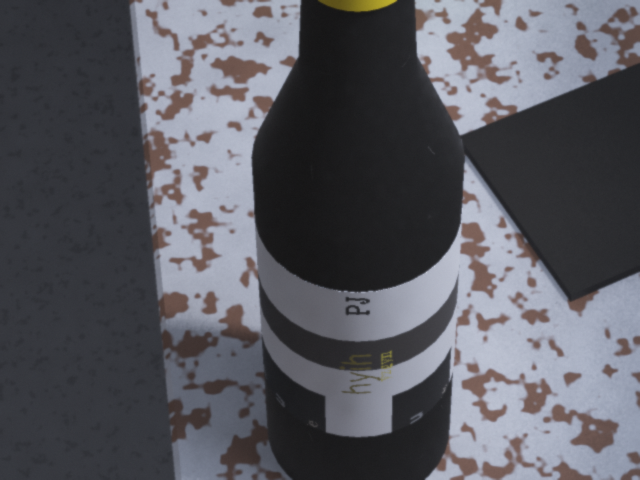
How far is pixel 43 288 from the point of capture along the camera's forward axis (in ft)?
6.252

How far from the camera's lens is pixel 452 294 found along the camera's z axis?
2.239 feet

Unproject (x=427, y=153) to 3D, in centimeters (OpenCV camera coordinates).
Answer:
(2.9, -2.3, 62.7)

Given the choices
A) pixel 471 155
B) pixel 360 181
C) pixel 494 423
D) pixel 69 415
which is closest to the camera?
pixel 360 181

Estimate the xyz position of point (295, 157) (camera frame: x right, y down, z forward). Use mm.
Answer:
(-7, -22, 626)

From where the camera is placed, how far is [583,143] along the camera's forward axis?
0.826 meters

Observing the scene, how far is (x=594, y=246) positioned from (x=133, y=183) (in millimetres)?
1202

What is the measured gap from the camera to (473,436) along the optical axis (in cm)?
75.7

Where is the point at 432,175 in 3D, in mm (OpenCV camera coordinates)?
(31, -18, 631)

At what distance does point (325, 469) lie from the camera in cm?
72.9

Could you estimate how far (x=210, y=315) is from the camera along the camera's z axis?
788 millimetres

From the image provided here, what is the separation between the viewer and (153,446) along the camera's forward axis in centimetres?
181.1

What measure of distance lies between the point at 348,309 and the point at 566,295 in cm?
15.3

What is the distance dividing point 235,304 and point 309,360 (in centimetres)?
11.0

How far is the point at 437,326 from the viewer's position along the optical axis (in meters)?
0.682

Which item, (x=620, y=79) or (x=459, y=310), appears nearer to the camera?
(x=459, y=310)

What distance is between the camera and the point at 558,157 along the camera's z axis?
822 mm

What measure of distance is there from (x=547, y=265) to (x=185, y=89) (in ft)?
0.500

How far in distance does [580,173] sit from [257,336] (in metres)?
0.131

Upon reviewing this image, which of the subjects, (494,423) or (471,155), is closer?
(494,423)

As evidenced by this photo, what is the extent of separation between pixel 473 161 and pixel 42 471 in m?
1.032

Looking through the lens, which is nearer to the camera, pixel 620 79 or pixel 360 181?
pixel 360 181

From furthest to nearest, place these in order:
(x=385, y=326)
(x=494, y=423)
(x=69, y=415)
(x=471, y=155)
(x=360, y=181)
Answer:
(x=69, y=415), (x=471, y=155), (x=494, y=423), (x=385, y=326), (x=360, y=181)
